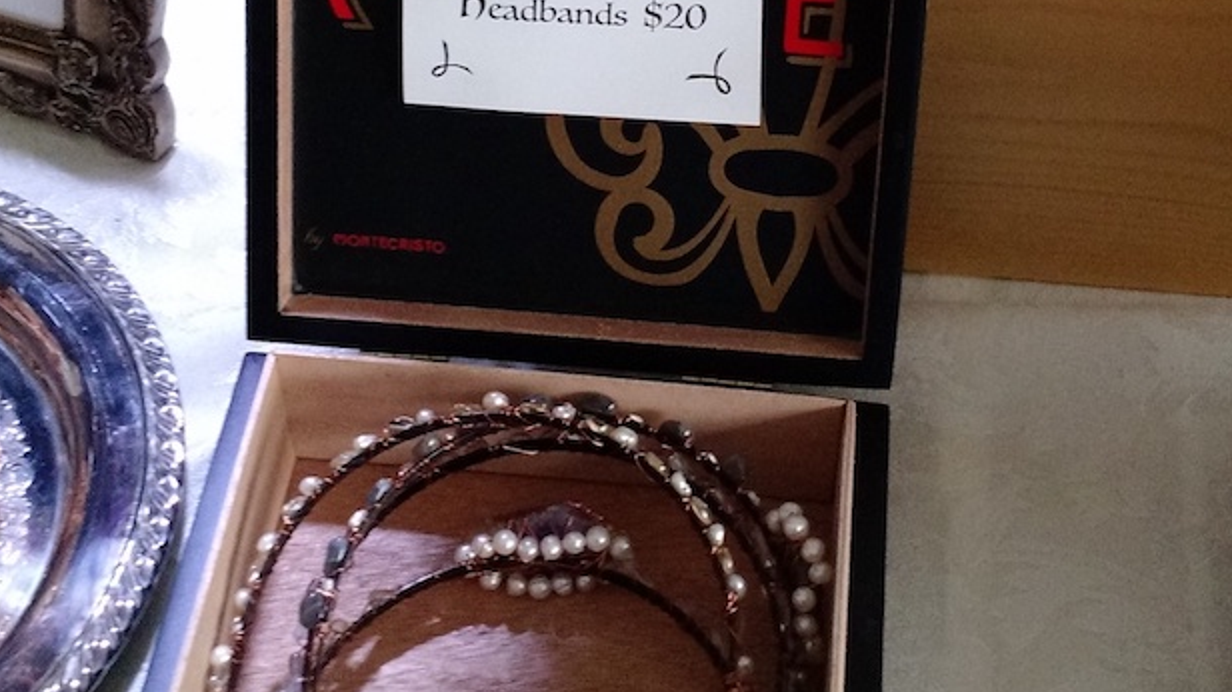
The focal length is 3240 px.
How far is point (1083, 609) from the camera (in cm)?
83.1
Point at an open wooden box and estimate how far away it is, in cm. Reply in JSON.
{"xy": [565, 319], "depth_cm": 84.2}
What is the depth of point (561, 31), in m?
0.810
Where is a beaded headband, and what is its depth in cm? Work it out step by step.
Pixel: (553, 575)
Edge pixels: (213, 655), (821, 645)
Size in pixels = √((821 - 213)² + (655 - 645)²) = 608 px
True size ≈ 15.0 cm
Distance from the camera = focal length × true size / size in pixels = 3240 × 15.0 / 608 = 79.9 cm
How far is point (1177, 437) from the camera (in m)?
0.873
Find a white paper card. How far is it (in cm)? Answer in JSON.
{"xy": [583, 7], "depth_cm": 80.8}
